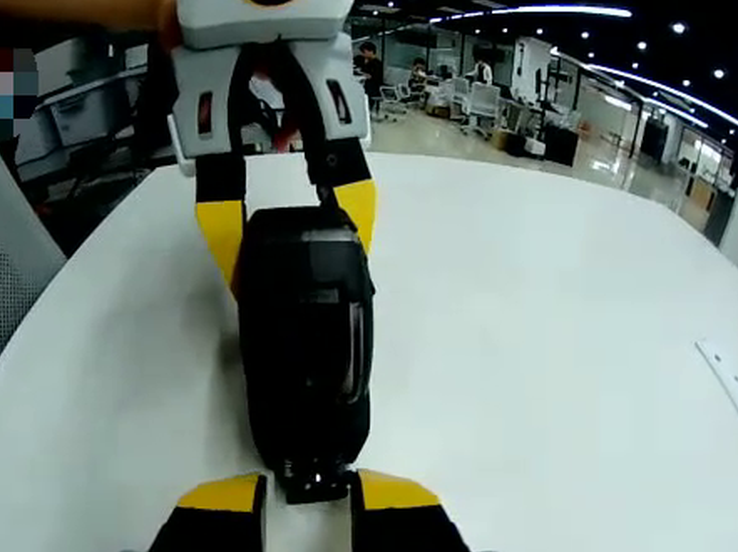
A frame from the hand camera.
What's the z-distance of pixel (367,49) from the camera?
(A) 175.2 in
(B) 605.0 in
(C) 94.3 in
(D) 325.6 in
A
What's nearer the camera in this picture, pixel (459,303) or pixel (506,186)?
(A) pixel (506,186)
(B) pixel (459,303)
B
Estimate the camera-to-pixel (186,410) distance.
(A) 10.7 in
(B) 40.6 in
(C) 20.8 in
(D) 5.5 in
D
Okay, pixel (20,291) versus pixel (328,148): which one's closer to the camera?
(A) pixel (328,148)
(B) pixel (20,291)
A
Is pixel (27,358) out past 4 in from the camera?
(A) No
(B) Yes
B
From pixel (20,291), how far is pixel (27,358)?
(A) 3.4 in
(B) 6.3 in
A
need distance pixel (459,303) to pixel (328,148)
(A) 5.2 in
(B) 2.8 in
A
